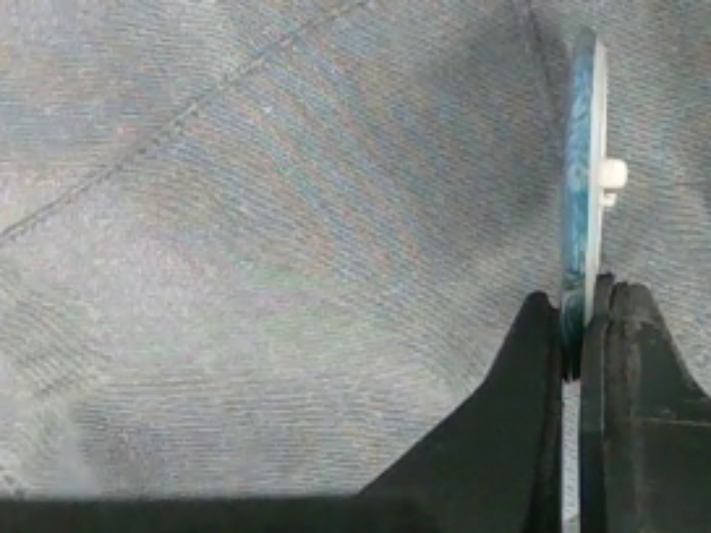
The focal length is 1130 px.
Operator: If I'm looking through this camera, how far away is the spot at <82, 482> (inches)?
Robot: 8.0 in
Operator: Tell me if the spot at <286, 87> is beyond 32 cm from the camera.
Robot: no
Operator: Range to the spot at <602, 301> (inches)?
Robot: 5.4 in
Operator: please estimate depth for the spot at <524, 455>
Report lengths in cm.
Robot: 9.2 cm
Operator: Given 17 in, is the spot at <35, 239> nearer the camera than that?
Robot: yes
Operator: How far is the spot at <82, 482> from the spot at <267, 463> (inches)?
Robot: 1.2 in
